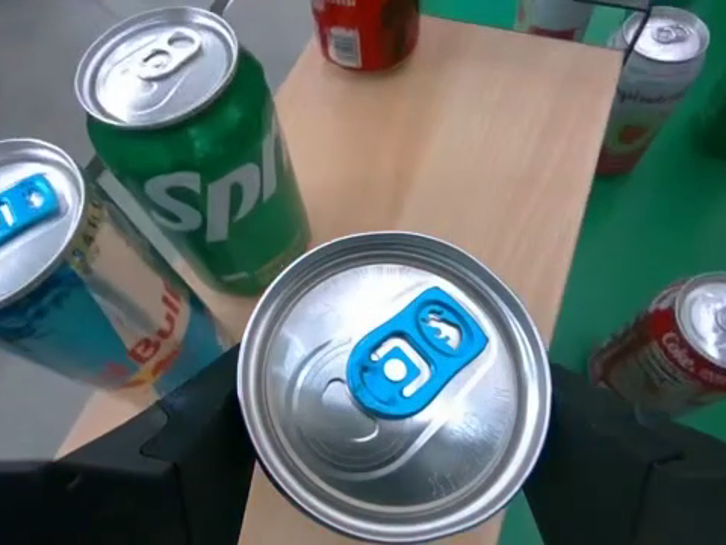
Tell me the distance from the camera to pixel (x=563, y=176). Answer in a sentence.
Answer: As far as I can tell, pixel (x=563, y=176) is 0.272 meters from the camera.
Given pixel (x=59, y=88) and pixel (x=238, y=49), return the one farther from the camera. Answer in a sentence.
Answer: Between pixel (x=238, y=49) and pixel (x=59, y=88), the one that lies farther from the camera is pixel (x=59, y=88).
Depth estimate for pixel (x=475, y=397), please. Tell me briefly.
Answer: From the lens, pixel (x=475, y=397) is about 0.083 meters away.
